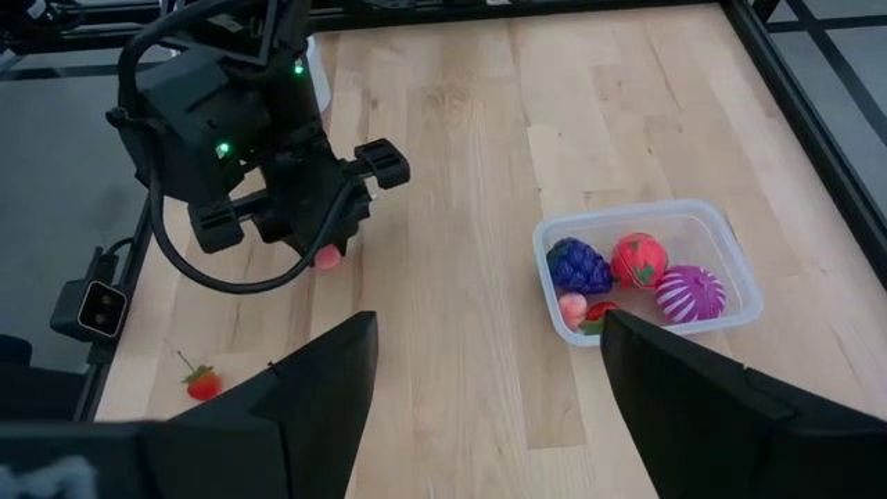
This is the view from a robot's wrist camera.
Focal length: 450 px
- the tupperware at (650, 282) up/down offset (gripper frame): Down by 10.2cm
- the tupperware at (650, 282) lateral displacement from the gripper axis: Right by 16.4cm
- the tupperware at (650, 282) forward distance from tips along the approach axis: 25.1cm
